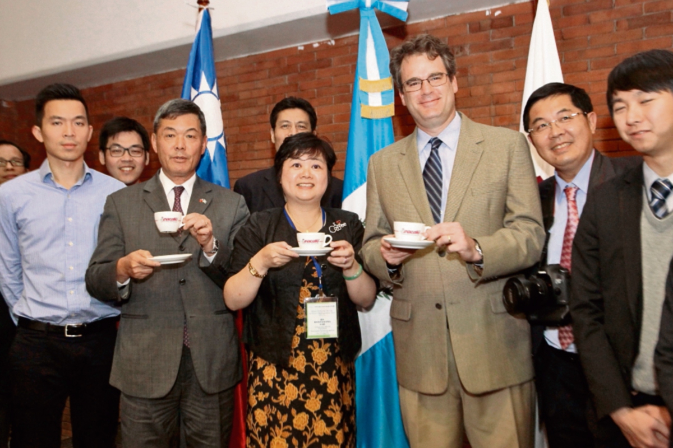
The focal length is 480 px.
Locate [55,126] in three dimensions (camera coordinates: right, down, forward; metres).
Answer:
(-1.49, -0.52, 2.57)

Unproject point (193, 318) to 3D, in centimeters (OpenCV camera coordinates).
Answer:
(-66, 44, 223)

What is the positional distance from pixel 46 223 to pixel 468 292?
2.15 meters

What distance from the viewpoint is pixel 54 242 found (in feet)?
8.27

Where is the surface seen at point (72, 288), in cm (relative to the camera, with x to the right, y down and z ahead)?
(-136, 33, 248)

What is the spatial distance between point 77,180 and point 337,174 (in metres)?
2.25

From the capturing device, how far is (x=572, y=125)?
2.16 meters

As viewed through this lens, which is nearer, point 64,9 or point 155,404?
point 155,404

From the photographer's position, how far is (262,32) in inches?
168

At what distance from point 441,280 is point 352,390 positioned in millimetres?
689

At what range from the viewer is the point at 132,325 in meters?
2.24

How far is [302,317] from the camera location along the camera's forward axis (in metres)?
2.07

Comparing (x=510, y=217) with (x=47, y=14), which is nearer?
(x=510, y=217)

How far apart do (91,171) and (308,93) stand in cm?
226

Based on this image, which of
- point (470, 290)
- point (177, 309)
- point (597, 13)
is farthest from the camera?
point (597, 13)

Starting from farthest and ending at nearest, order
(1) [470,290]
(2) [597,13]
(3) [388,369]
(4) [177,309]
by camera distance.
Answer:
(2) [597,13]
(3) [388,369]
(4) [177,309]
(1) [470,290]

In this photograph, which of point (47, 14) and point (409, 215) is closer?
point (409, 215)

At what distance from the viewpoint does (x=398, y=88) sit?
6.89ft

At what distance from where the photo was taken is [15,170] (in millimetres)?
3539

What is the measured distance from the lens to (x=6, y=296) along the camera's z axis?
266cm

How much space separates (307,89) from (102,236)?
8.69ft

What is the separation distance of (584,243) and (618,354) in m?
0.37

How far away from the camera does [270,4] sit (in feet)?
13.6
